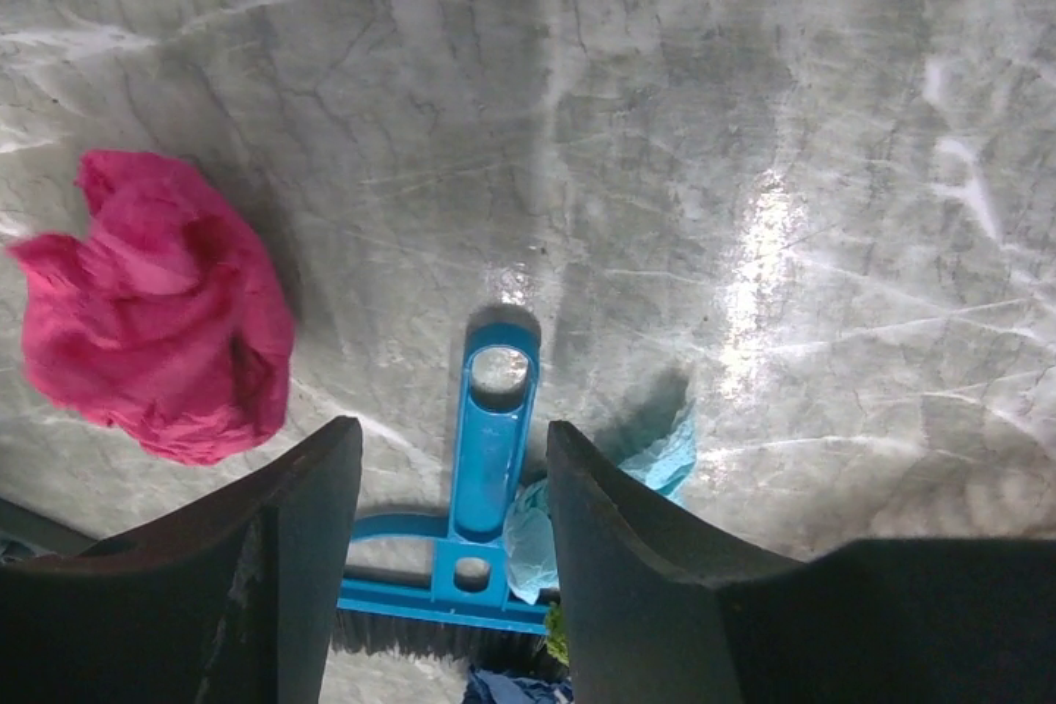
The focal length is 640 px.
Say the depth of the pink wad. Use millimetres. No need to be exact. 124 millimeters
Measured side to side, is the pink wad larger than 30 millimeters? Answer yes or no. Yes
